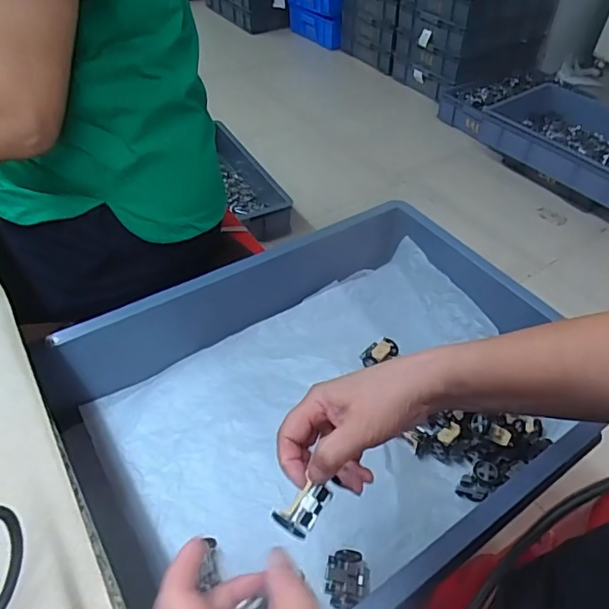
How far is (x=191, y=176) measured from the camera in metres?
0.652

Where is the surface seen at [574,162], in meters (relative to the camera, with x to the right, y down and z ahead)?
(0.893, -0.469, 1.629)

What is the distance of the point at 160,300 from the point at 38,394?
0.279 m

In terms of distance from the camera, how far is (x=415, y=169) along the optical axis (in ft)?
6.269

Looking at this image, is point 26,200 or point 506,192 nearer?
point 26,200

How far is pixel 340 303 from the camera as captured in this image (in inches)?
29.73

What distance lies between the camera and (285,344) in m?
0.709

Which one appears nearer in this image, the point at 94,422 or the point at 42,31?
the point at 42,31

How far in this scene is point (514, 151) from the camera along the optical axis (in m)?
1.736

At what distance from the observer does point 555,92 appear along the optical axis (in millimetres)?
1939

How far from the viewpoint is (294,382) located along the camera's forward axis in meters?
0.668

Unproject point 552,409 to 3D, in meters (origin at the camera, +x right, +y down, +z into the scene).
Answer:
(0.186, 0.079, 0.372)

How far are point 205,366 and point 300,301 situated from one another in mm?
163

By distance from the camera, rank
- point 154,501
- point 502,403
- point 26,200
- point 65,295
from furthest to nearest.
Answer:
point 65,295 > point 26,200 > point 154,501 > point 502,403

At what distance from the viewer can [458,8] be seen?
83.83 inches

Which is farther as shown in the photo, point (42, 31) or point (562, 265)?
point (562, 265)

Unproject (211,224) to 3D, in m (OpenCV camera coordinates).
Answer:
(-0.122, -0.105, 0.679)

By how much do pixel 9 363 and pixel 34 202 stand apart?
1.060 feet

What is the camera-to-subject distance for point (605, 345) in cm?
34.9

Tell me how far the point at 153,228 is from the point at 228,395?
8.93 inches

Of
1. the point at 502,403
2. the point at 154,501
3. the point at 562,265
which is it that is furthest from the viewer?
the point at 562,265

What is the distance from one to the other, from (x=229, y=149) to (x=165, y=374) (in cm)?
149.4

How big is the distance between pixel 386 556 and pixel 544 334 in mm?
283
